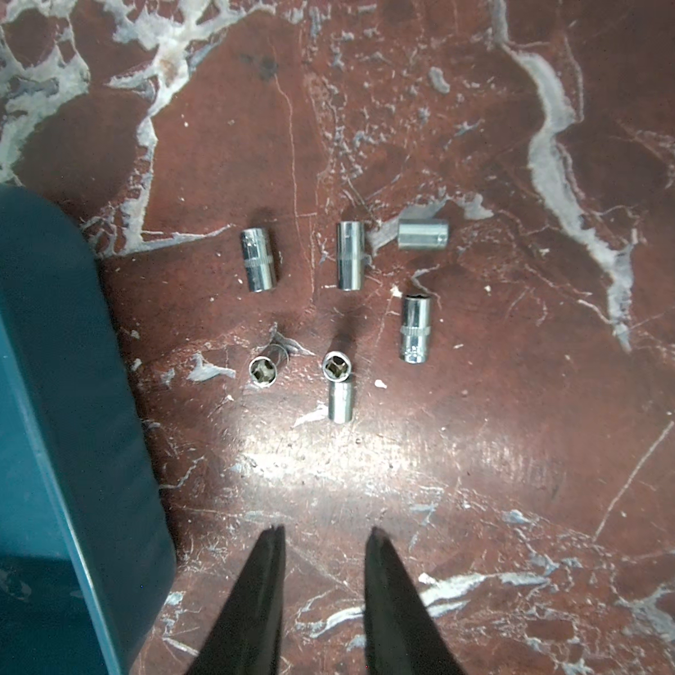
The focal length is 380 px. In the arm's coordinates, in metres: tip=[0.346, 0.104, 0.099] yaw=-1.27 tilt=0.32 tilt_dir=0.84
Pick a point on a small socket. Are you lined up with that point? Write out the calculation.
Small socket: pixel (335, 361)
Going straight down, the gripper lands at: (352, 416)
Error right in the picture ≈ -0.006 m
Error up in the picture ≈ 0.027 m
Picture right, in the arm's axes = (cos(yaw), sin(yaw)) = (cos(-1.27), sin(-1.27)) = (0.296, -0.955)
Picture up, in the arm's axes = (-sin(yaw), cos(yaw)) = (0.955, 0.296)
Move = error right * picture right + error up * picture up = -0.006 * (0.296, -0.955) + 0.027 * (0.955, 0.296) = (0.024, 0.014) m
Target = tip + move = (0.346, 0.104) + (0.024, 0.014) = (0.370, 0.118) m
Distance to move = sqrt(0.024^2 + 0.014^2) = 0.028 m
Lined up (within 0.02 m)? 0.028 >= 0.02, so no
